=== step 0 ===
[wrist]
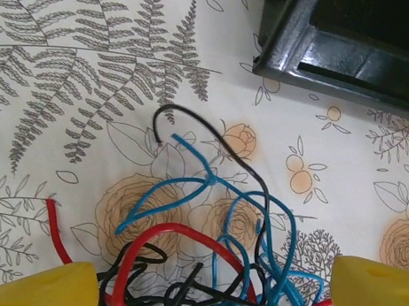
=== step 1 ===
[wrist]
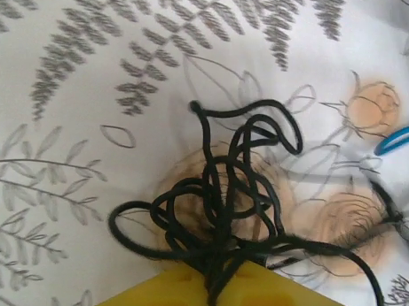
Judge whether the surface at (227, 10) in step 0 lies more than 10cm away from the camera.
Yes

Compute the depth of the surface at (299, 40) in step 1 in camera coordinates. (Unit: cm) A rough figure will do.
10cm

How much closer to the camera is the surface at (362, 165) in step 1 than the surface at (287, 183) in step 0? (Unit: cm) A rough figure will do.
6cm

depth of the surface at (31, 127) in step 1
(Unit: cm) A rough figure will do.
8cm

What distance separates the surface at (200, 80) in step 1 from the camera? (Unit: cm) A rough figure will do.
9cm

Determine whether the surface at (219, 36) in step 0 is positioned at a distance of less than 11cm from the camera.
No

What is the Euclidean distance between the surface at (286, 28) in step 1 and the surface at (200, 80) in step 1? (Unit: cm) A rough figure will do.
3cm

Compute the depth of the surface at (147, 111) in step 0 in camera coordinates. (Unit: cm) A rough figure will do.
15cm

